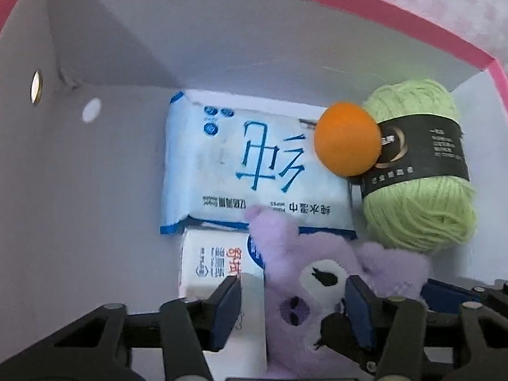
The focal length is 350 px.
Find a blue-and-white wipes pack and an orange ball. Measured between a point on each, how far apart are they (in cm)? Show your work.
Blue-and-white wipes pack: at (240, 167), depth: about 19.0 cm
Orange ball: at (347, 137), depth: about 19.0 cm
Difference across the image: about 6.2 cm
Depth difference = 19.0 - 19.0 = 0.0 cm
Distance = sqrt(difference across the image^2 + depth difference^2) = sqrt(6.2^2 + 0.0^2) = 6.2 cm
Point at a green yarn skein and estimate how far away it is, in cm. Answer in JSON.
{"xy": [421, 177], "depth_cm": 19.0}
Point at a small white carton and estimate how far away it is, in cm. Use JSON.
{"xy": [212, 270], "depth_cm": 16.7}
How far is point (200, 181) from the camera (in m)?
0.176
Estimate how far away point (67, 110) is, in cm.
17.6
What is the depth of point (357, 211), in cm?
22.4
